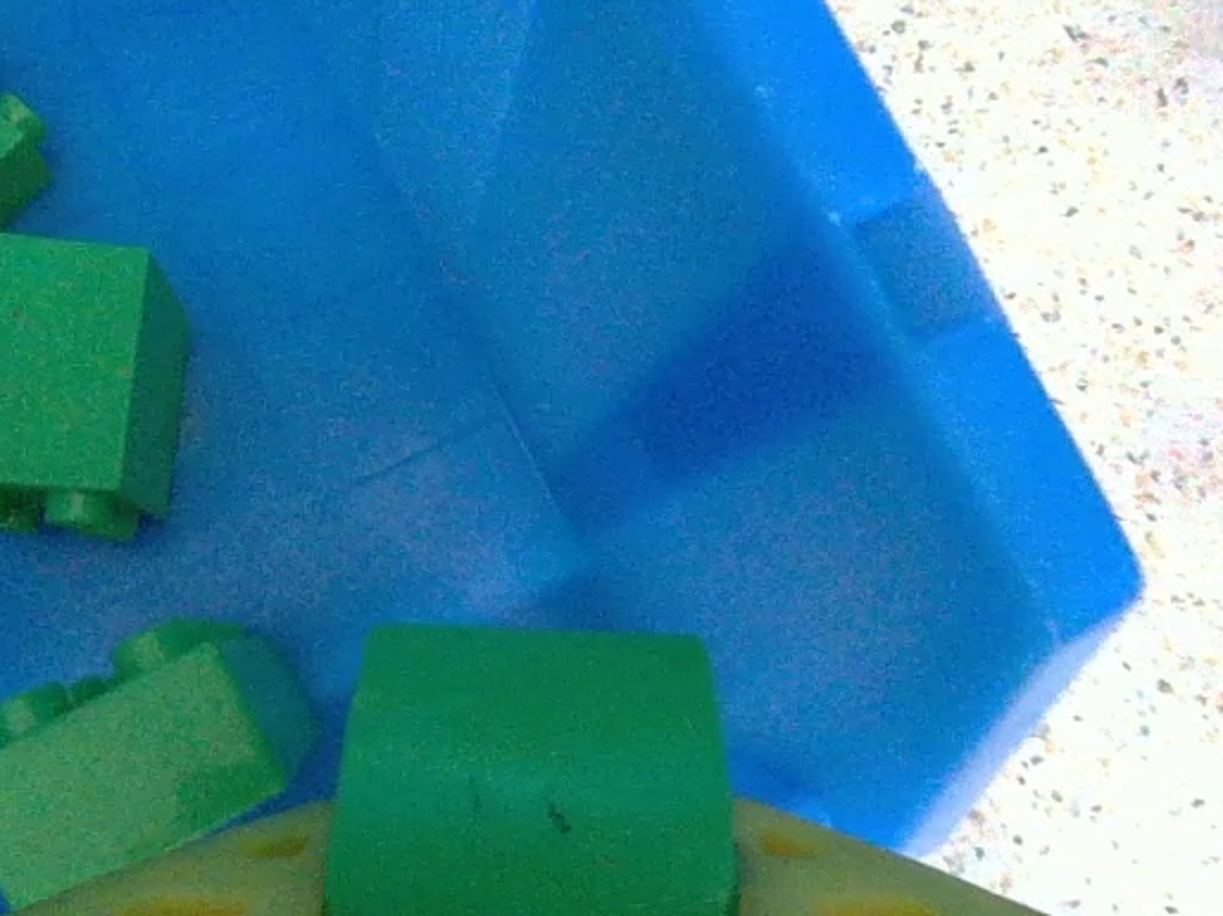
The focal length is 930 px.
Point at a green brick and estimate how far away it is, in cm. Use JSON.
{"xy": [531, 857], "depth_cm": 6.9}
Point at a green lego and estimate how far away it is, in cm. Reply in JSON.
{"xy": [51, 341], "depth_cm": 13.7}
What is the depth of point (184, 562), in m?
0.166
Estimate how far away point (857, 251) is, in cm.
7.3
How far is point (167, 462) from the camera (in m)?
0.162
